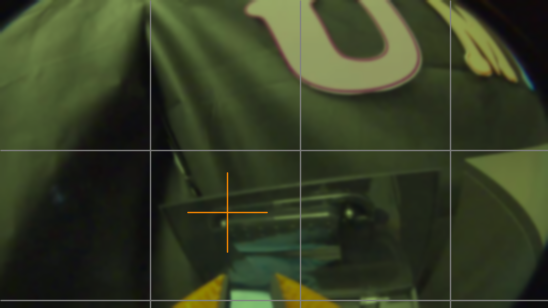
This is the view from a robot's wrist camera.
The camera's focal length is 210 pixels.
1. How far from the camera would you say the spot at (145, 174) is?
The z-distance from the camera to the spot at (145, 174) is 34.4 cm.
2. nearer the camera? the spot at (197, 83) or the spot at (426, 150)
Comparing the spot at (197, 83) with the spot at (426, 150), the nearer to the camera is the spot at (426, 150).
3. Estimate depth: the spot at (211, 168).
From the lens, the spot at (211, 168) is about 41.6 cm away.
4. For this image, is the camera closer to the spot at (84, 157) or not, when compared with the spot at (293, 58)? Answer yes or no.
Yes
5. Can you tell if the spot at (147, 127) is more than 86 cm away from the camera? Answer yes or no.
No
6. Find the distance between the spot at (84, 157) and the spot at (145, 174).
From the spot at (84, 157) to the spot at (145, 174) it is 13.4 cm.
